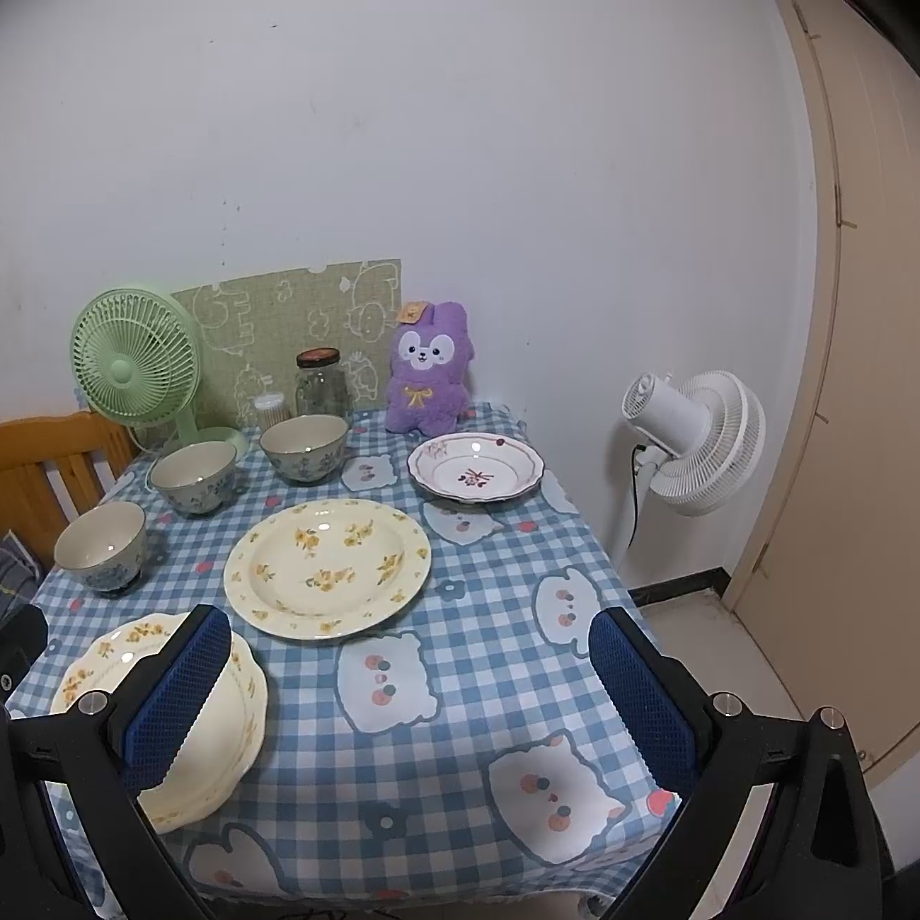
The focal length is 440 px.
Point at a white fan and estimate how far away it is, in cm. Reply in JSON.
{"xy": [704, 426], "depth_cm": 64.6}
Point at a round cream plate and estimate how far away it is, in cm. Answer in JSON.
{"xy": [323, 570], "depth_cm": 44.4}
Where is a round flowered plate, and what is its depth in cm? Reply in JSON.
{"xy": [473, 468], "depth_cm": 60.0}
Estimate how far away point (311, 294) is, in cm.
68.1
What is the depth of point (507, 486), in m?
0.56
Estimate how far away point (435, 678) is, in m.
0.33
